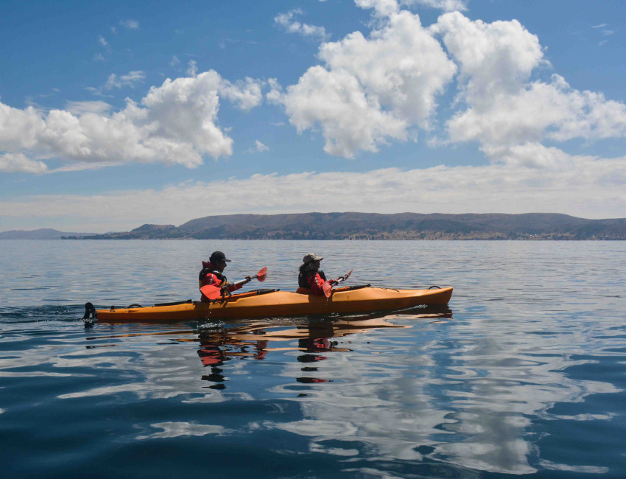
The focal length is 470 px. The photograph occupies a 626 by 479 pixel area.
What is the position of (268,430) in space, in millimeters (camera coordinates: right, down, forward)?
(-534, 2291, 5621)

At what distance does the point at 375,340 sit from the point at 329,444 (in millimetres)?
6413

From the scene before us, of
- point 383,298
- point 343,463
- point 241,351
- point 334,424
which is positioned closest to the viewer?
point 343,463

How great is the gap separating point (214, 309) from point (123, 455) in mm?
9133

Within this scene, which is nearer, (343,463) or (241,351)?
(343,463)

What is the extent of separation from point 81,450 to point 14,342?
7453 millimetres

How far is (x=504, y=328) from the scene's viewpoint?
12789 millimetres

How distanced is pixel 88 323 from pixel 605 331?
14.1 metres

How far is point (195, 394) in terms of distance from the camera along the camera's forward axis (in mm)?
7008

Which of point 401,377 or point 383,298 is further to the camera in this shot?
point 383,298

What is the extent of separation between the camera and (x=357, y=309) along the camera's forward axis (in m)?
15.9

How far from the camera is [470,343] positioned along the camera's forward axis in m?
10.8

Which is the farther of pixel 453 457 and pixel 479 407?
pixel 479 407

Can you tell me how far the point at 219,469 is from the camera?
184 inches

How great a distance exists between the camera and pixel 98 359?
9289 mm

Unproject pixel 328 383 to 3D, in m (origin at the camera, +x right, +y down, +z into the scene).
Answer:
(0.24, 2.33, 7.57)

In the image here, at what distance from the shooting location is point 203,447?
16.9ft

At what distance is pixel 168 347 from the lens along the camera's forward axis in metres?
10.5

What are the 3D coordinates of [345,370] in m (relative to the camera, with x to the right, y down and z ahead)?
(0.58, 2.36, 8.47)

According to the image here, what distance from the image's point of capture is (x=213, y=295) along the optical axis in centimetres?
1347

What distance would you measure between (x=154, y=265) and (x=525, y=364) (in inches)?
1602

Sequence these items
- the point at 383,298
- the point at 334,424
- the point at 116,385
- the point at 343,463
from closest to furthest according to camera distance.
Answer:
1. the point at 343,463
2. the point at 334,424
3. the point at 116,385
4. the point at 383,298

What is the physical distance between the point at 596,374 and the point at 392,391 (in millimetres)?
3883
